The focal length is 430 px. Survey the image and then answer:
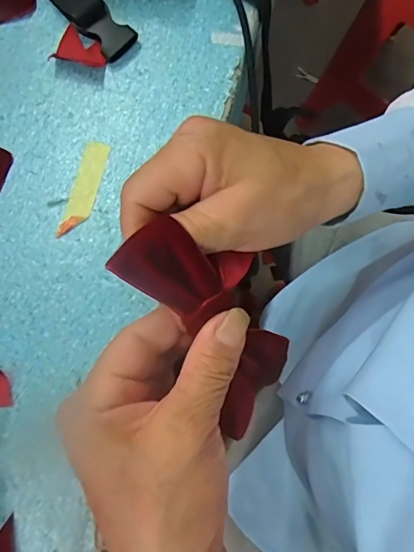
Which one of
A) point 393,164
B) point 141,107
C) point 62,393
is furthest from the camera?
point 141,107

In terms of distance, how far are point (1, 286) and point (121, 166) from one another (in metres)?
0.116

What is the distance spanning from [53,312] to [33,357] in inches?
1.23

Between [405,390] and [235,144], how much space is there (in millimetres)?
136

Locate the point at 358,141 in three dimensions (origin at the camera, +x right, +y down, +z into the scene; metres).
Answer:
(0.077, -0.068, 0.217)

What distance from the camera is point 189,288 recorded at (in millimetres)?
191

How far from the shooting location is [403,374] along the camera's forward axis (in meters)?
0.205

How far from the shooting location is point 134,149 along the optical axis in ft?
1.003

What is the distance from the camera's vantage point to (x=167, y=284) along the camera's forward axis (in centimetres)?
18.8

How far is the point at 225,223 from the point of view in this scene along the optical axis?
0.189 metres

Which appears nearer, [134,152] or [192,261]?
[192,261]

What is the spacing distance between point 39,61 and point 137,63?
0.074 m

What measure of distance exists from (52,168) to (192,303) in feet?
0.580

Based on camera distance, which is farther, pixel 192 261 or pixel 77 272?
pixel 77 272

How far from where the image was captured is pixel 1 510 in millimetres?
269

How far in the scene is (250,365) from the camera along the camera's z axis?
205 millimetres

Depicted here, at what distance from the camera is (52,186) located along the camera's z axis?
302mm

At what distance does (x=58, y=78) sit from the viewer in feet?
1.034

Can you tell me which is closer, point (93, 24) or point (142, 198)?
point (142, 198)

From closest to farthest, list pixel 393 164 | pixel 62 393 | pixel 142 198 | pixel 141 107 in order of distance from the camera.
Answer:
pixel 142 198, pixel 393 164, pixel 62 393, pixel 141 107

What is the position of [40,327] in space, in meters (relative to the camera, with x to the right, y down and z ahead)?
(-0.110, 0.034, 0.287)

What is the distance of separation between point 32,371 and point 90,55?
9.10 inches

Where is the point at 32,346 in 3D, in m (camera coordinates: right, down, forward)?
(-0.115, 0.046, 0.285)
